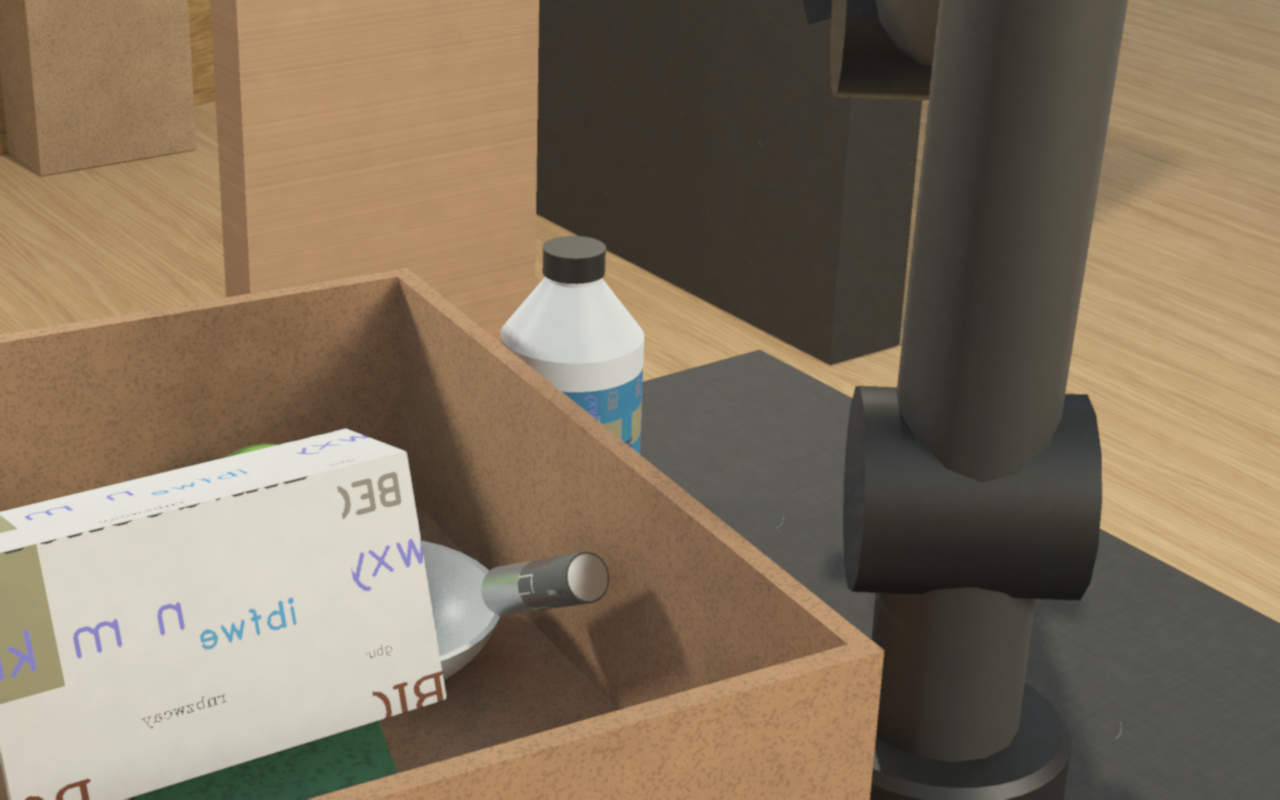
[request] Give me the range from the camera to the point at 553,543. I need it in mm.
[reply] Somewhere near 911 millimetres.
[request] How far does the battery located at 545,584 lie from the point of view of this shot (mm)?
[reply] 844 millimetres, roughly.
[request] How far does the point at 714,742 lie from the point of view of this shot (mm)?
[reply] It's 688 millimetres away.
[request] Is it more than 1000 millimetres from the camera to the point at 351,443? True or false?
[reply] False
